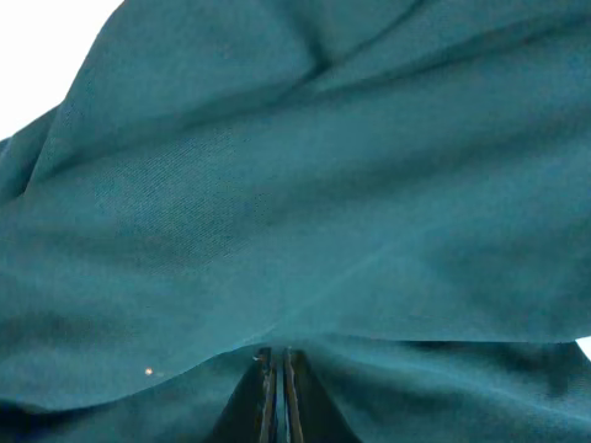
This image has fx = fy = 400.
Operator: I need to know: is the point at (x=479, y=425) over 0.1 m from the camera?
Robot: Yep.
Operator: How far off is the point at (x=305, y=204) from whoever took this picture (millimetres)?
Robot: 156
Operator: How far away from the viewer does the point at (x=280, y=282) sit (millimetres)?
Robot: 163
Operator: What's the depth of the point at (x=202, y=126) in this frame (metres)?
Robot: 0.159
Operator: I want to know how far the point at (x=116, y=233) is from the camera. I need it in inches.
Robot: 6.5
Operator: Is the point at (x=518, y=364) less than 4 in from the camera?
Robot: Nope.
